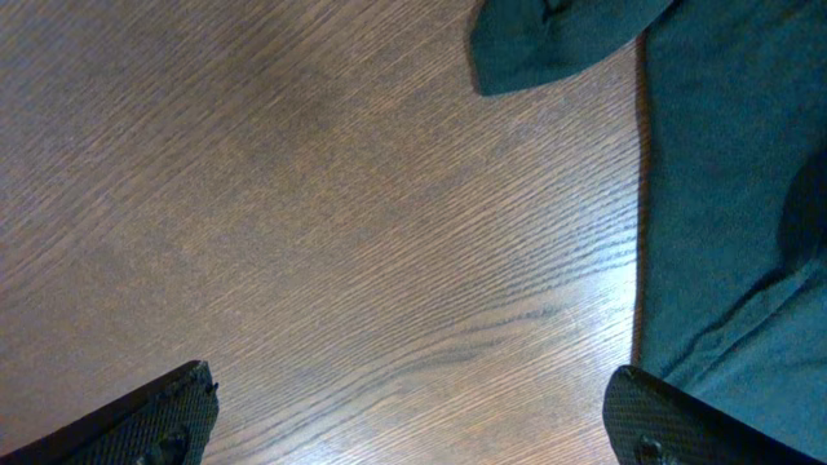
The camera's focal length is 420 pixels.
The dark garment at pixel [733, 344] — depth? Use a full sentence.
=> The dark garment at pixel [733, 344] sits 21.6 centimeters from the camera.
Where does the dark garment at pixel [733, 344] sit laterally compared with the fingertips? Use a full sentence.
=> The lateral move that lines the hand up with the dark garment at pixel [733, 344] is 16.8 centimeters right.
